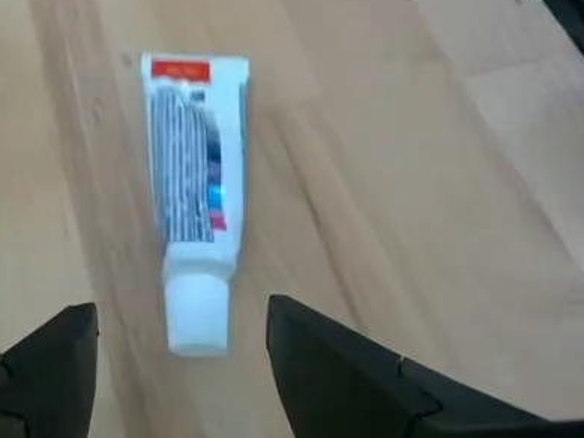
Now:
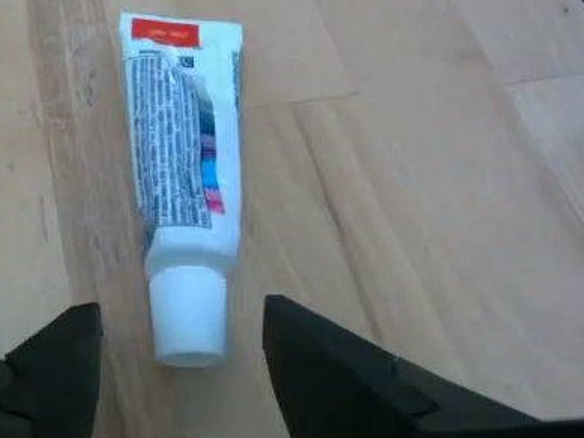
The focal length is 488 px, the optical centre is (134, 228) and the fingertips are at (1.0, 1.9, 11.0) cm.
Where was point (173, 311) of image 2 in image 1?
[183, 311]
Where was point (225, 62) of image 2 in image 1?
[233, 94]
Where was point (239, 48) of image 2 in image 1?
[246, 81]
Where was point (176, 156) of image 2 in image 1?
[185, 181]
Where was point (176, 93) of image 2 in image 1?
[187, 125]
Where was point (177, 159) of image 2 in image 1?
[187, 184]
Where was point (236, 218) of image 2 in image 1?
[236, 232]
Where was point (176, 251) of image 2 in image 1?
[185, 262]
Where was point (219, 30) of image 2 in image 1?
[229, 66]
